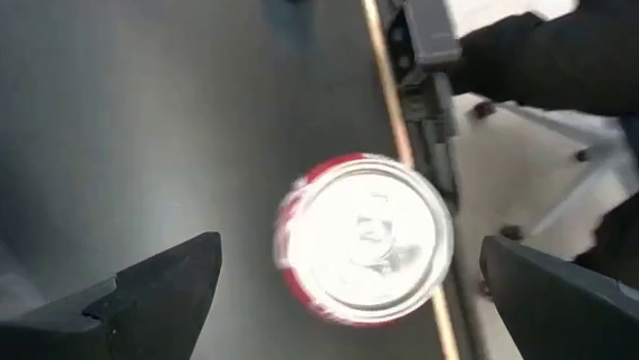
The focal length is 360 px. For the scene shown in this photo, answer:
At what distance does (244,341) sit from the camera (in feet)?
0.740

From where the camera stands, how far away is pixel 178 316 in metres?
0.081

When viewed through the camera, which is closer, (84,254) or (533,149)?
(84,254)

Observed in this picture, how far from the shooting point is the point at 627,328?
0.199 ft

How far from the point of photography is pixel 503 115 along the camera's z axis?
1132 mm

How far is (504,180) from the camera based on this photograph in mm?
1107

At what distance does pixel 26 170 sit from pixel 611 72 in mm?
702

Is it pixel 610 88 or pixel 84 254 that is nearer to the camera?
pixel 84 254

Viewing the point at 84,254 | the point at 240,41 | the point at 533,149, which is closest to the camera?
the point at 84,254

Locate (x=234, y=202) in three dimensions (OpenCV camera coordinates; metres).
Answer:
(-0.056, 0.015, 0.238)

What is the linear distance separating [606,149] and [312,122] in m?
0.941

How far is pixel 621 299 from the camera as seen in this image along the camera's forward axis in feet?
0.217

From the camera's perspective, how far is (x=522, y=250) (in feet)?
0.295

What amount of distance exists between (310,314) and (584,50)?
57.5 centimetres

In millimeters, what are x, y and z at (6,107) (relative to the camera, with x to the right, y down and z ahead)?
(-209, -48, 240)

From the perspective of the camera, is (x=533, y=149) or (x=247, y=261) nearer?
(x=247, y=261)

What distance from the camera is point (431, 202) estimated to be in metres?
0.115

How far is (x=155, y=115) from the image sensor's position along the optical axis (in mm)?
245

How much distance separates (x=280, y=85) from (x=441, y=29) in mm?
108

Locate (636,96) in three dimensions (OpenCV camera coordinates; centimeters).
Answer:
(46.9, -12.3, 53.3)

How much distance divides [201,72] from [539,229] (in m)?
1.121

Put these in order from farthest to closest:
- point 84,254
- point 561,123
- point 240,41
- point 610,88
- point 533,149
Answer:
point 533,149 > point 561,123 > point 610,88 > point 240,41 > point 84,254

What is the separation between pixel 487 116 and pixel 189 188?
1.095m
